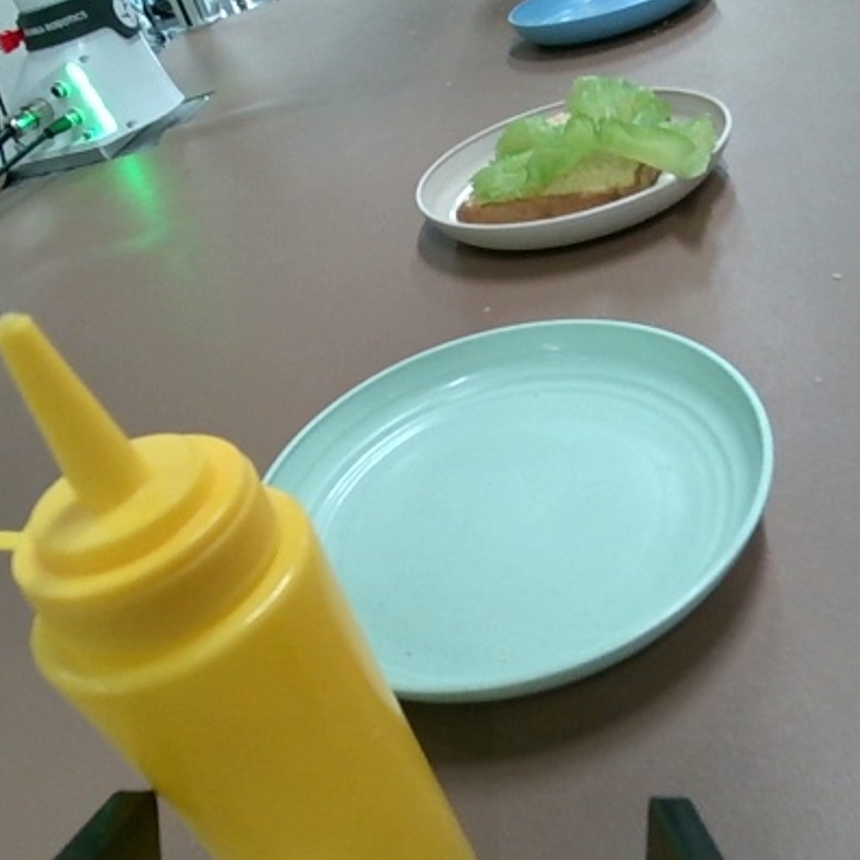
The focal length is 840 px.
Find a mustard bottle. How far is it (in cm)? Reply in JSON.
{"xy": [194, 626], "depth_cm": 11.3}
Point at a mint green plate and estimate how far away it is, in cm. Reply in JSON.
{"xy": [528, 496], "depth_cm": 32.8}
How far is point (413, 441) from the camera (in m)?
0.370
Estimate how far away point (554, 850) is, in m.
0.226
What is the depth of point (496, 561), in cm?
30.5
